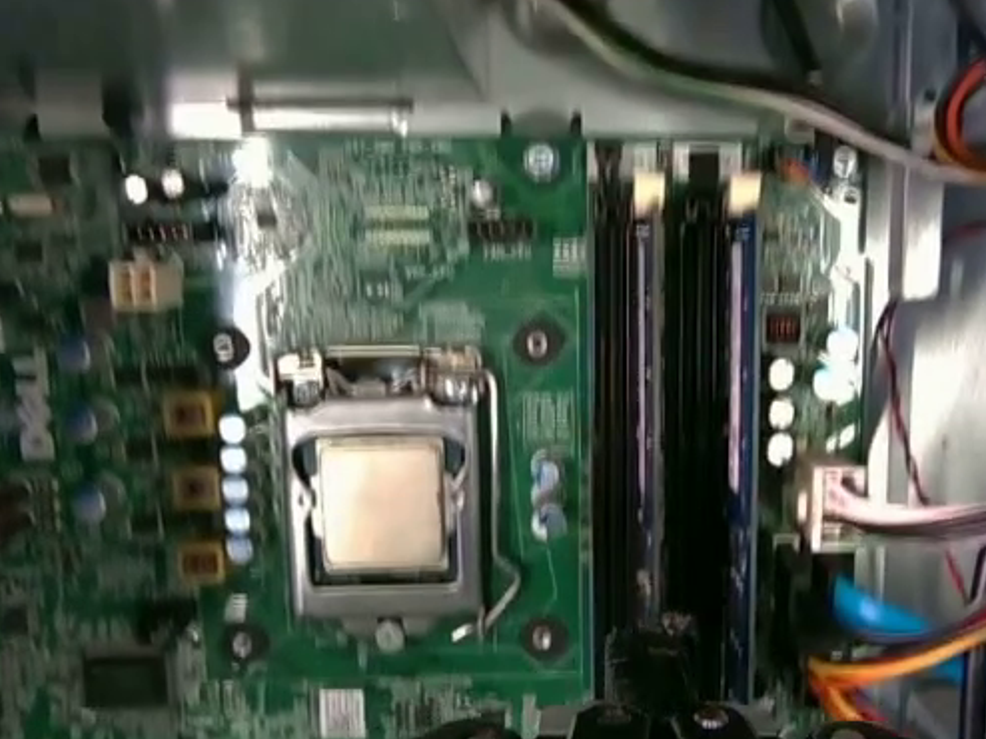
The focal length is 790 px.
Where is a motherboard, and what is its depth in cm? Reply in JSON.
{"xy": [336, 452], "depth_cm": 18.8}
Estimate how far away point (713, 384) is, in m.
0.187
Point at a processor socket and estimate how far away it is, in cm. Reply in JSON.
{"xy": [382, 486], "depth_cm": 18.9}
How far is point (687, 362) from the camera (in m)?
0.188
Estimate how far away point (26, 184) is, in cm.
18.4
